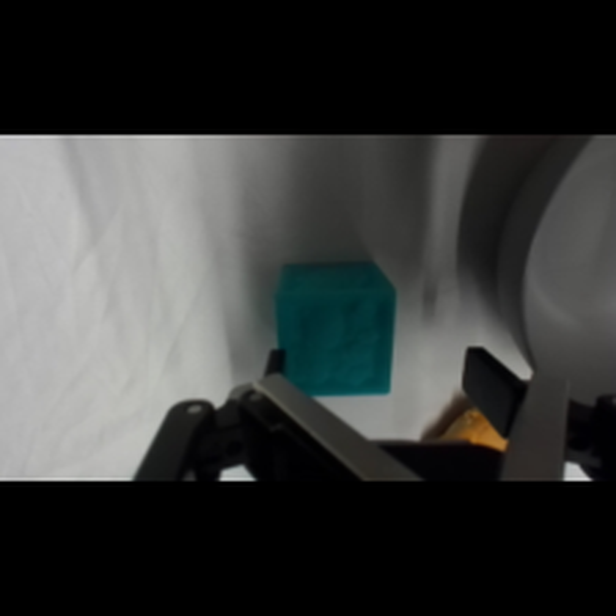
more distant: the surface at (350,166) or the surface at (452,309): the surface at (452,309)
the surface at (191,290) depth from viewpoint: 20.1 cm
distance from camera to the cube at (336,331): 15.7 cm
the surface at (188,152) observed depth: 17.5 cm
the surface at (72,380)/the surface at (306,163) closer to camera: the surface at (306,163)
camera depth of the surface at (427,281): 20.0 cm
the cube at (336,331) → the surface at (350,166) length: 9.0 cm
